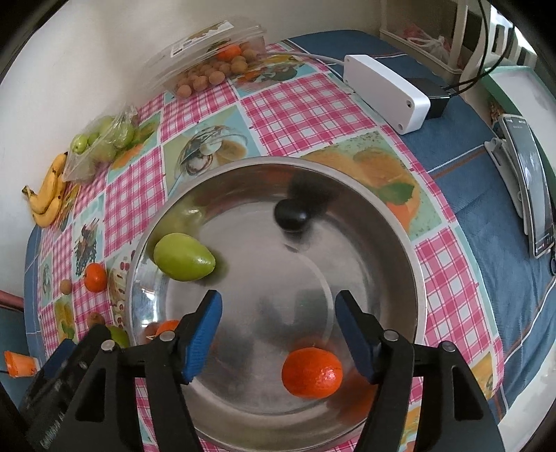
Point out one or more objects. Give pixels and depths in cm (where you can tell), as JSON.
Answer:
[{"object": "stand", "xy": [510, 178]}, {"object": "green fruit", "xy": [184, 257], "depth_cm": 15.6}, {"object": "dark plum", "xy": [291, 216], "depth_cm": 16.0}, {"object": "steel bowl", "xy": [419, 278], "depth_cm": 11.3}, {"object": "orange", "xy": [312, 372], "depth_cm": 10.9}, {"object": "white box", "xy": [386, 92], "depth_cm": 16.4}]

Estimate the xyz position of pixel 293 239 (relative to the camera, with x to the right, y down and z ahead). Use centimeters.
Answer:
(1.3, 0.0, 17.3)

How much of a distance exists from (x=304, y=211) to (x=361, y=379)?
0.137 metres

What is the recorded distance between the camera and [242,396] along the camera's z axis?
14.3 cm

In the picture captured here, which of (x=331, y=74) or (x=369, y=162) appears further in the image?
(x=331, y=74)

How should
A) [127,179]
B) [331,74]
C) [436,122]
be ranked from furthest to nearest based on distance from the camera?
[127,179], [331,74], [436,122]

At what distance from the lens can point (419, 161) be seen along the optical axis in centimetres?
17.0

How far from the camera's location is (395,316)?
126 mm

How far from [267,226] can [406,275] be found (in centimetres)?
11.7

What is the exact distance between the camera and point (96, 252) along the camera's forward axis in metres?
0.229

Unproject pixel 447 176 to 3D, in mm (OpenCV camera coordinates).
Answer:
(174, -64, 159)

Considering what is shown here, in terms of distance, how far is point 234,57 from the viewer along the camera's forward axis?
0.257 m

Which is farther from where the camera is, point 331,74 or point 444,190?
point 331,74

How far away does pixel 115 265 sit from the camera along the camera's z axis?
211mm

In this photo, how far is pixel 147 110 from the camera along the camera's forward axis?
1.023 ft

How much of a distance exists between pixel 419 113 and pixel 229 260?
23.5 cm

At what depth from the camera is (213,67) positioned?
0.862ft

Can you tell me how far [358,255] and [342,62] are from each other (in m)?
0.256
